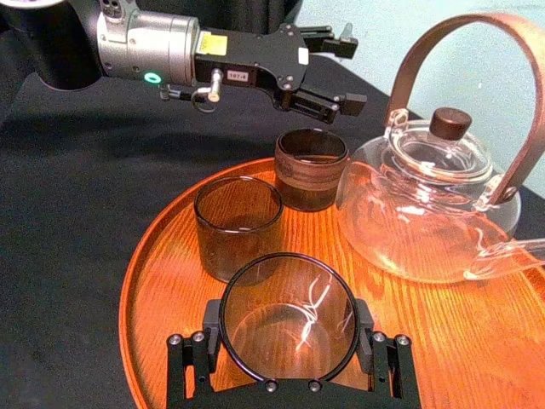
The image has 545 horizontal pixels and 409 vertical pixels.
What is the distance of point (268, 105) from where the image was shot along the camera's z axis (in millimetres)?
539

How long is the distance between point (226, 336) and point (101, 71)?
0.254 metres

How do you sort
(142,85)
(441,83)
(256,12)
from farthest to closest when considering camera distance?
(256,12), (142,85), (441,83)

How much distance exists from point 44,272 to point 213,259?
14.0cm

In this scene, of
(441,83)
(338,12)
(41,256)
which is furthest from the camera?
(338,12)

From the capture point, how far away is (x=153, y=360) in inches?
8.35

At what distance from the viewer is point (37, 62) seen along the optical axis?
275 mm

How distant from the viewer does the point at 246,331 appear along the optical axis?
0.644 feet

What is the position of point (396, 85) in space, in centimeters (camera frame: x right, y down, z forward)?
(10.2, -10.4, 27.9)

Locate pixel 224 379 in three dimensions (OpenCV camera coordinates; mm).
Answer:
(-29, 99, 195)

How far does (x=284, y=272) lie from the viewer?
0.194 metres

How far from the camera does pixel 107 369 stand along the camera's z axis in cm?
21.1

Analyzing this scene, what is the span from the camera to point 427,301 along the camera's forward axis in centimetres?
26.0

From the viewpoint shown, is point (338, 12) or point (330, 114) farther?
point (338, 12)

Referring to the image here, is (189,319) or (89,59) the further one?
(89,59)

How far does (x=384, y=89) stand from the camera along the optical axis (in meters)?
0.622

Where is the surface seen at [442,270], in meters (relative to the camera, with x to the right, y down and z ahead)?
(0.125, 0.045, 0.248)

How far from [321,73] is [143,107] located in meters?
0.362

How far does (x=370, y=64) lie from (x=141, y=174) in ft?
1.639

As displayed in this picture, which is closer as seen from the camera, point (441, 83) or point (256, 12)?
point (441, 83)

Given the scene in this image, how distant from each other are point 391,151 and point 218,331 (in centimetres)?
18.9

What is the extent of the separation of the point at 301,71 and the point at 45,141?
1.117ft

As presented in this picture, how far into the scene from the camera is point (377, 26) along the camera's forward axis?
61.4 cm
